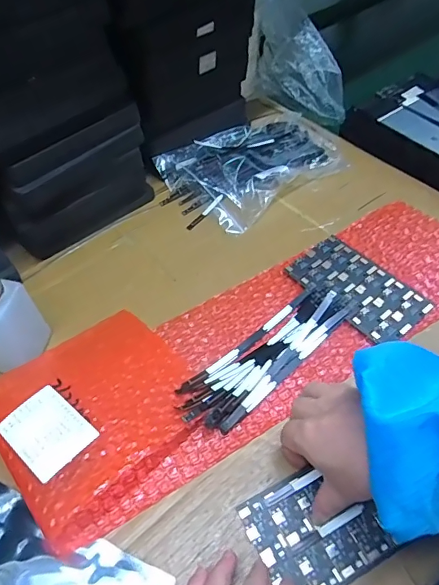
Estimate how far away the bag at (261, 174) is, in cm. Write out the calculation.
Edge pixels: (182, 213), (327, 133)
Physical span ≈ 21.2 cm
Span in the image = √((327 − 182)² + (213 − 133)²) = 166 px
Focal length ≈ 450 px
Distance from the camera = focal length × physical span ÷ span in the image = 450 × 21.2 ÷ 166 = 57.5 cm
